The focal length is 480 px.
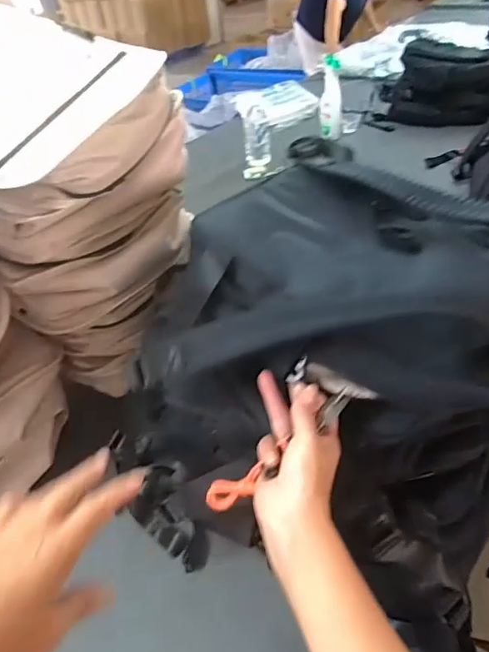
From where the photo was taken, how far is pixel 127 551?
64.6 cm

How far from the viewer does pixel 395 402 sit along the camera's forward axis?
0.440 meters

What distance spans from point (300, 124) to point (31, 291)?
5.101 ft

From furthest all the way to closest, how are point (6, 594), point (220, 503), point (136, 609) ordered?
point (136, 609) > point (220, 503) > point (6, 594)

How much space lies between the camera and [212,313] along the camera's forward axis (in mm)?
466

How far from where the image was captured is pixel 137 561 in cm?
64.7

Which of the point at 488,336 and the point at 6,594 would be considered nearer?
the point at 6,594

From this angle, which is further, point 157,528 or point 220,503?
point 157,528

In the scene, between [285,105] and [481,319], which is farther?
[285,105]

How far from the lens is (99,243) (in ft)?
2.098

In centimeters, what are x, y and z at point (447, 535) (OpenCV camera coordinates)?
(19.7, 20.2, 47.2)

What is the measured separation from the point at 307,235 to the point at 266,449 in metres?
0.255

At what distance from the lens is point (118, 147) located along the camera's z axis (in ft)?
1.719

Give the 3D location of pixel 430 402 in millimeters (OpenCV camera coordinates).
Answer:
(169, 69, 439)

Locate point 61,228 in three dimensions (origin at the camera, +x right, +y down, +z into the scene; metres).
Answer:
(-0.221, -0.118, 0.581)

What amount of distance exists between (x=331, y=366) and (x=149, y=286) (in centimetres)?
33.3

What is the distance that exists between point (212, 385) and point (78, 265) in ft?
0.898

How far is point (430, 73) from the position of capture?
1.713m

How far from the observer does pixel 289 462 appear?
0.390 m

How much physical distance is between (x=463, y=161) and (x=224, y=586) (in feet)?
4.108

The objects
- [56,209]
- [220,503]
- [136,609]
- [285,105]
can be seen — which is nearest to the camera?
[220,503]

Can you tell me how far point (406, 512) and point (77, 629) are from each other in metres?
0.417

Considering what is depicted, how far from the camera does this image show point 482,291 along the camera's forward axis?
491 mm
